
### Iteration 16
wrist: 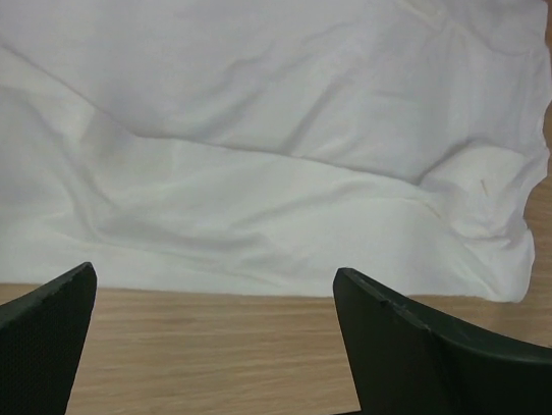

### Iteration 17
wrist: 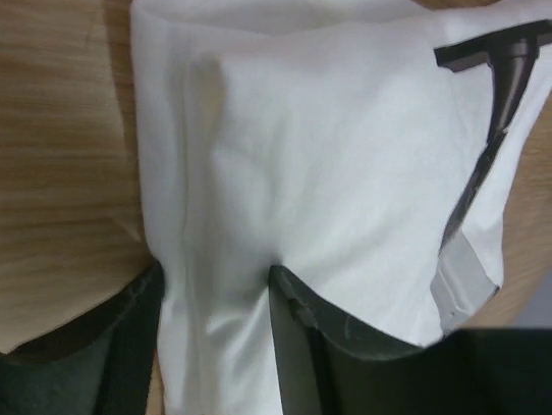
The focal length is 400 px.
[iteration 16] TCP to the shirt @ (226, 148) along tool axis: 185 mm
